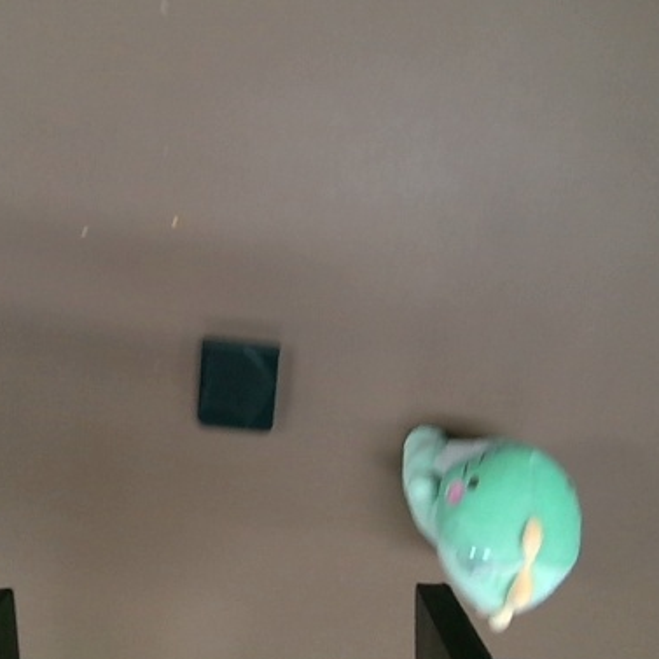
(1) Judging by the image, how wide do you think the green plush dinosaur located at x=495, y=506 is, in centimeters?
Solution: 10.7
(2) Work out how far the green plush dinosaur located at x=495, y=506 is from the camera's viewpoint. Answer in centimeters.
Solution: 47.1
